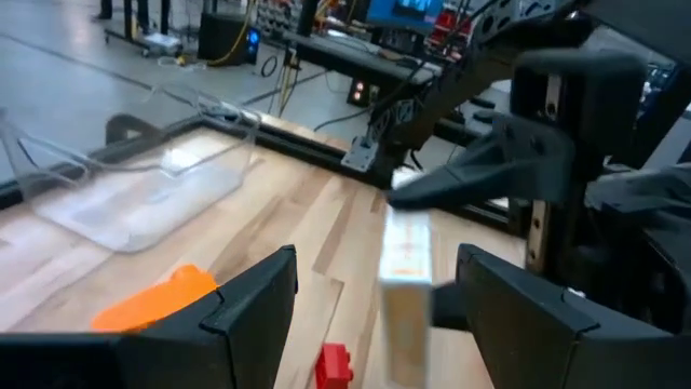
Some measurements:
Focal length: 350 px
Prompt: Is the camera closer to pixel x=401, y=270 than to pixel x=407, y=189?
A) No B) Yes
Response: B) Yes

Prompt: Let me check the distance from pixel x=631, y=209 to pixel x=507, y=130.
A) 0.063 m B) 0.031 m
Response: A) 0.063 m

Prompt: Is pixel x=131, y=210 more in the foreground than pixel x=631, y=209?
A) Yes B) No
Response: B) No

